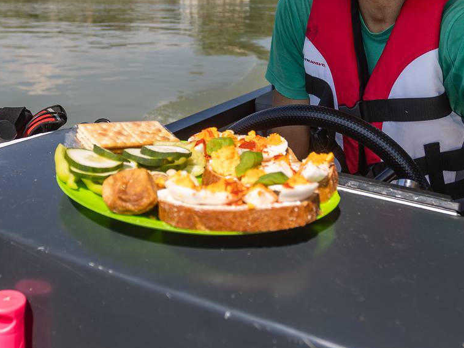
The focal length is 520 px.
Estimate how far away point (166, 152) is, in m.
0.744
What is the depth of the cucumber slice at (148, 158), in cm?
70.8
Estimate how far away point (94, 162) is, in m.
0.675
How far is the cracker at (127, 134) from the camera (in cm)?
83.2
